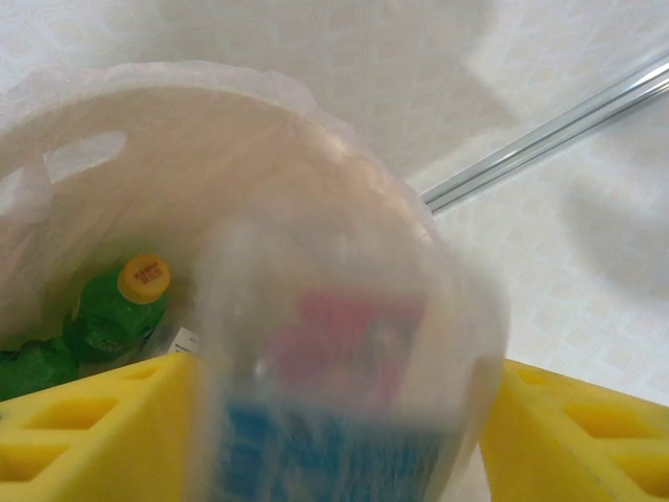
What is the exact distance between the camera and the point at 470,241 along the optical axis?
68.9 centimetres

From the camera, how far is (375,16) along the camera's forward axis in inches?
14.59

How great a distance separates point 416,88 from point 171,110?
355 millimetres

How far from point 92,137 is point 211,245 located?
166mm

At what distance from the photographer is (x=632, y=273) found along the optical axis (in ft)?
1.66

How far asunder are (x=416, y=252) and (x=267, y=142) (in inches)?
4.58

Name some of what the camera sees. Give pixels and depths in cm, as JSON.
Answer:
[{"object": "green bottle", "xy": [116, 315], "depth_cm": 29.1}, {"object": "blue label", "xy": [326, 455], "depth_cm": 6.6}]

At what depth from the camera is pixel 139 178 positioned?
222 millimetres

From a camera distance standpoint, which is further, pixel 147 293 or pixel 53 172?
pixel 147 293

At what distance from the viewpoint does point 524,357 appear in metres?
0.60

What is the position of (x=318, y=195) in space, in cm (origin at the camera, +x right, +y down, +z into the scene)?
(-1.0, -3.6, 27.1)

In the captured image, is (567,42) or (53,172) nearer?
(53,172)

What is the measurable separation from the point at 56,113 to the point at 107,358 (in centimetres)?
24.5

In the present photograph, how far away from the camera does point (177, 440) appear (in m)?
0.08

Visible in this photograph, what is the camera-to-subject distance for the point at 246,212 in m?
0.29

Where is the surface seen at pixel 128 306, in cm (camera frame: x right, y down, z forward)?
(-14.5, 4.1, 28.8)

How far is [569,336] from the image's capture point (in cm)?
55.5
